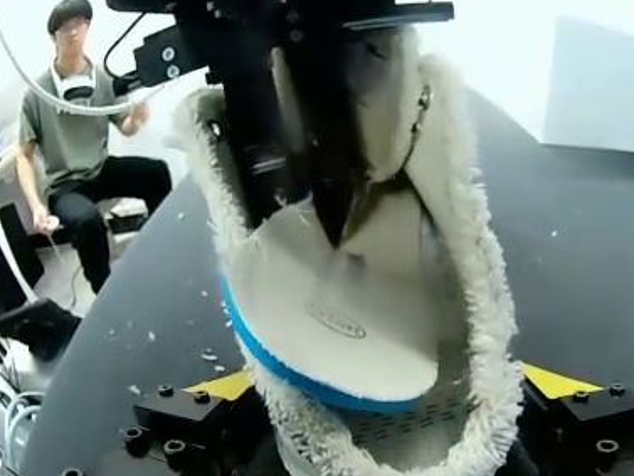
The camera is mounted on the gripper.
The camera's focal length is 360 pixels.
Going straight from point [557, 194] to the fleece collar at [488, 303] covers 0.197 meters.
The fleece collar at [488, 303] sits 0.084 meters from the camera.
A straight line from point [612, 411] to point [179, 202] would be 0.304 meters long.
From the viewpoint of this photo, point [612, 411] is 0.051 meters away.
Point [315, 115] is at a depth of 0.136 meters.
Depth-wise, of point [466, 211] and point [557, 194], the nearer is point [466, 211].
